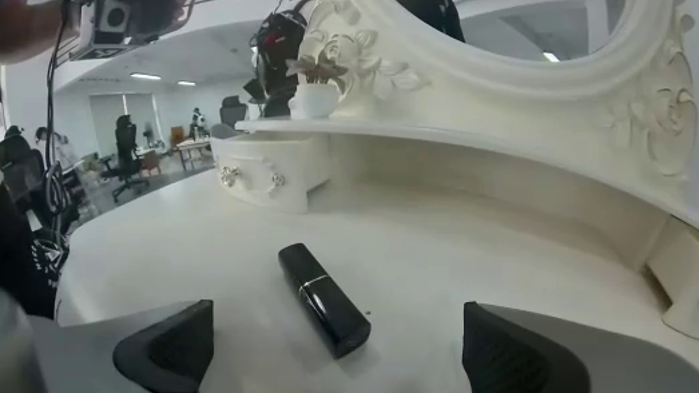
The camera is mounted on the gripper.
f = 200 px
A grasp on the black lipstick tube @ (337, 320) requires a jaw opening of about 2 cm.
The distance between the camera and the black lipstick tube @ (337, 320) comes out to 10 cm.
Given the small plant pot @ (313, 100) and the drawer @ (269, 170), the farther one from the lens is the small plant pot.
